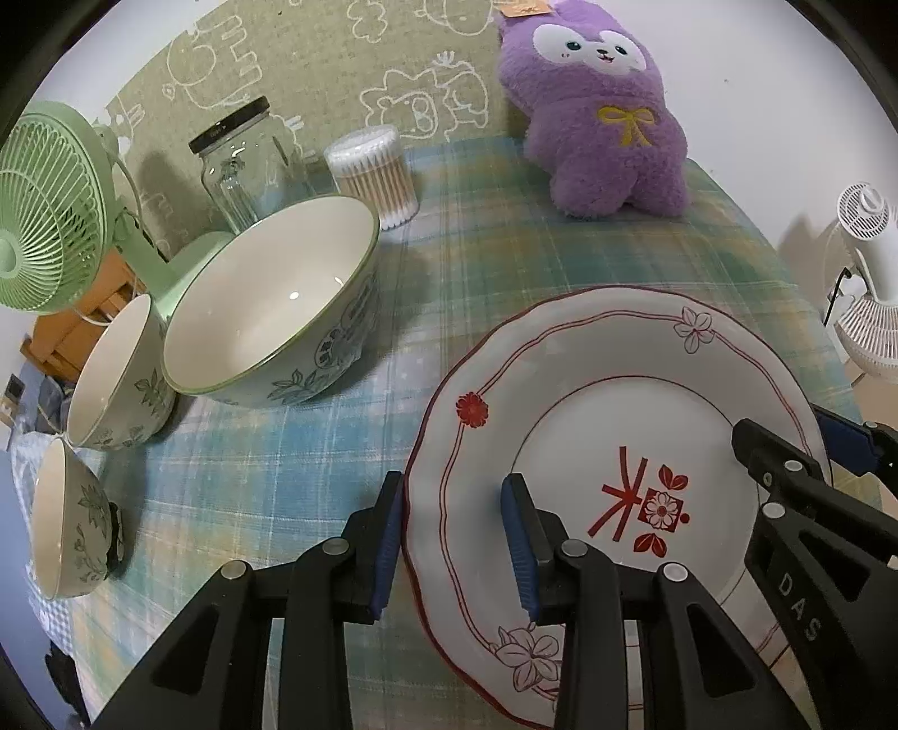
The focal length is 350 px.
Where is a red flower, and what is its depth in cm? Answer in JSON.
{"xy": [472, 409], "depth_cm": 12.4}
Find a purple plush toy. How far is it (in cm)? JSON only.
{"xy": [603, 130], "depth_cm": 16.1}
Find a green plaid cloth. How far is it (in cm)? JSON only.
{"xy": [229, 482], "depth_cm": 16.2}
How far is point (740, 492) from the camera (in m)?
0.106
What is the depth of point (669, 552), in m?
0.106
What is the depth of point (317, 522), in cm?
14.3
